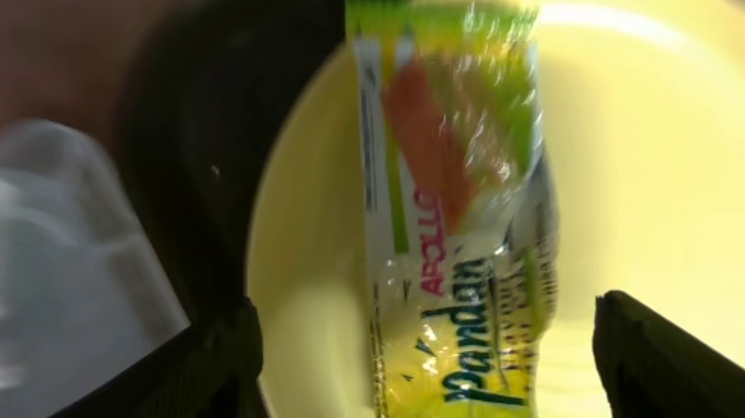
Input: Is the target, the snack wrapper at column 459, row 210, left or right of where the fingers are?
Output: Right.
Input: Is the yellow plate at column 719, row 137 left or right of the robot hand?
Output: That's right.
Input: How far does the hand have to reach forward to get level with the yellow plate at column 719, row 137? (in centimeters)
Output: 7.0 cm along the approach axis.
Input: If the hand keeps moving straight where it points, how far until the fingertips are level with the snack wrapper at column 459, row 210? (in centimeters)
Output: 4.7 cm in the pointing direction.
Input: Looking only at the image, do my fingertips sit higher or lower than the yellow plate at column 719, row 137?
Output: The fingertips are lower in the image.
